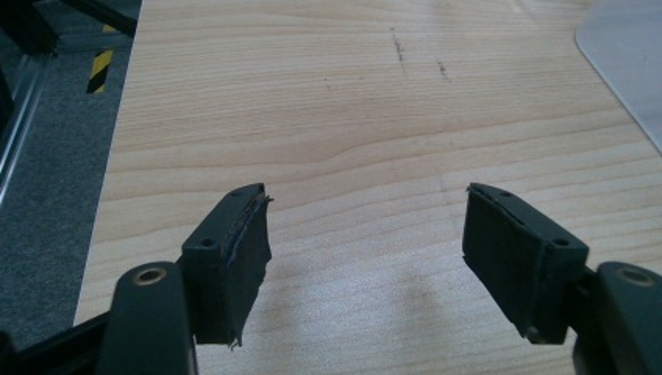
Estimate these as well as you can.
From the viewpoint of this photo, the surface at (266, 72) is 20cm away.
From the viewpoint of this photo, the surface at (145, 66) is 20cm away.
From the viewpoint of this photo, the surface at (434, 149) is 17cm away.
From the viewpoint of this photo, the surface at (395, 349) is 13cm away.
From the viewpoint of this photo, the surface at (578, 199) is 16cm away.
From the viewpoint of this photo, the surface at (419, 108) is 19cm away.
